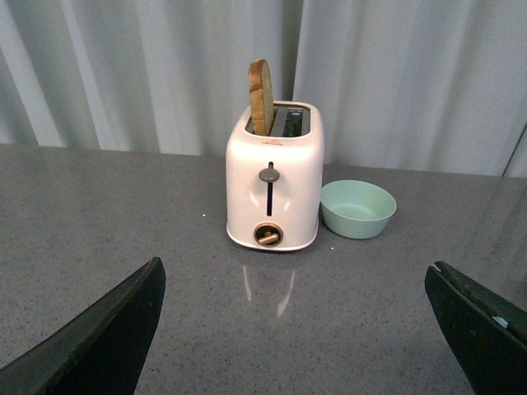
For the fingertips to be even with the cream toaster, the arm must advance 257 millimetres.
Along where the gripper points, the separation between its tips and the bread slice is 349 millimetres.
With the gripper as reference, the bread slice sits to the left.
